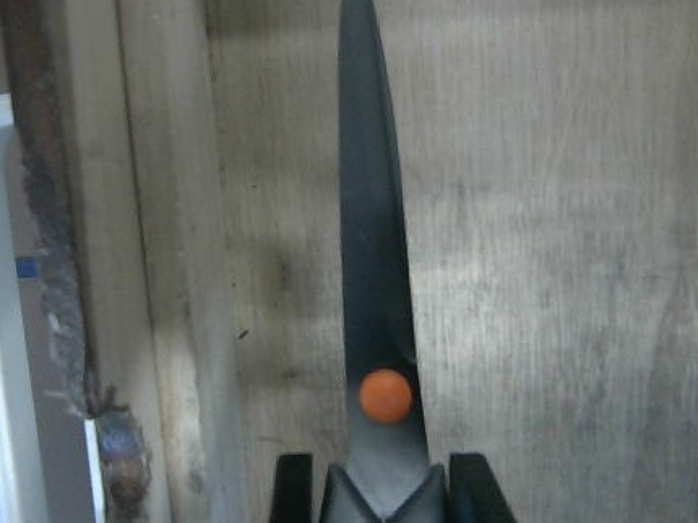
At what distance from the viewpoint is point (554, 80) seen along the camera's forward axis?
0.629 feet

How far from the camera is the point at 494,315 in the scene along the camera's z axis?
0.683 ft

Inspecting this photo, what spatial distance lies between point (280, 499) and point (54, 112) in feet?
0.27

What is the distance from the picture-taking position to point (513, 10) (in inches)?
7.42

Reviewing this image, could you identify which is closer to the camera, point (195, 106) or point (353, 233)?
point (353, 233)

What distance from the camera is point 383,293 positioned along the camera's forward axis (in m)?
0.14

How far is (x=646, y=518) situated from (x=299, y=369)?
0.349ft

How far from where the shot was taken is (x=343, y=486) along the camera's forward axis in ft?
0.47

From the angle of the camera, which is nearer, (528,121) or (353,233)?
(353,233)

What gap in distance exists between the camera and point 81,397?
0.15 metres

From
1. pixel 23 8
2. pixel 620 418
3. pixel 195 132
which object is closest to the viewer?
pixel 23 8

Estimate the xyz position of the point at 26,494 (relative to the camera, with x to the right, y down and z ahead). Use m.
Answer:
(-0.083, 0.060, 0.195)

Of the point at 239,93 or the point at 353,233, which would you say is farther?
the point at 239,93

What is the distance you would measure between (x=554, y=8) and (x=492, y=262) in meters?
0.07

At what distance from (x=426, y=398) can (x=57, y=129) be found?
0.13m

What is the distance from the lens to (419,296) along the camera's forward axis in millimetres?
209

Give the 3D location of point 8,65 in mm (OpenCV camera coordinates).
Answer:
(-63, -36, 136)

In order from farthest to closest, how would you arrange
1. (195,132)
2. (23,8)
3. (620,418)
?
(620,418) > (195,132) > (23,8)

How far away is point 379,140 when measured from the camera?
142mm

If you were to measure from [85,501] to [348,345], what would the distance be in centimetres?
26.2

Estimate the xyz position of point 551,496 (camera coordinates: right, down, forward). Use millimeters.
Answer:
(57, 66, 219)

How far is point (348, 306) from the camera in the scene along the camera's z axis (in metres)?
0.15

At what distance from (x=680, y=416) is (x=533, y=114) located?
0.09 m
